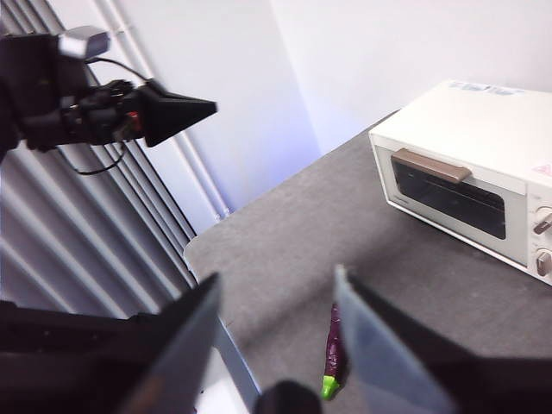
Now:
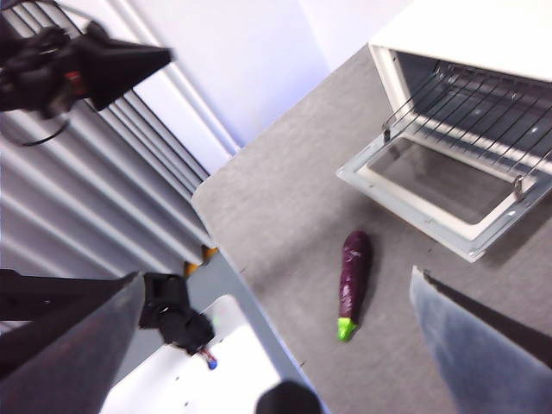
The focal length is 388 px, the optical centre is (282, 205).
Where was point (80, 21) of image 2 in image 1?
[103, 79]
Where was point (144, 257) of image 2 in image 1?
[114, 310]
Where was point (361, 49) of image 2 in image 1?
[356, 137]
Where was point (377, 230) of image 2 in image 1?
hidden
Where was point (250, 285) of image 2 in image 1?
[236, 339]
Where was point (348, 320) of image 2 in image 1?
[332, 378]
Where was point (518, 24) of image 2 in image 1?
[494, 132]
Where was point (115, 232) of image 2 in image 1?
[90, 280]
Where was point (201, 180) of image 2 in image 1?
[189, 239]
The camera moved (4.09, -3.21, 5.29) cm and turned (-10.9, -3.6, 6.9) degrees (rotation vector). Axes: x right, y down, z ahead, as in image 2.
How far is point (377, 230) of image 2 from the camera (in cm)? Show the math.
In image 1: hidden, so can't triangulate
Depth by eye ≈ 63.1 cm
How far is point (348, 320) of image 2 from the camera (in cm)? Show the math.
In image 1: (332, 378)
Lens distortion: small
With the camera's turn undone = (332, 378) rotated by (10.9, 3.6, -6.9) degrees = (368, 289)
Shift in y = 289 - 320 = -31 px
Pixels from centre = 289 - 205 = 84 px
Depth = (focal length · move down - pixels from centre · move ahead) / shift = (388 · (-3.21) - 84 · 5.29) / (-31) = (-1245.48 - 444.36) / (-31) = -1689.84 / (-31) = 54.5 cm
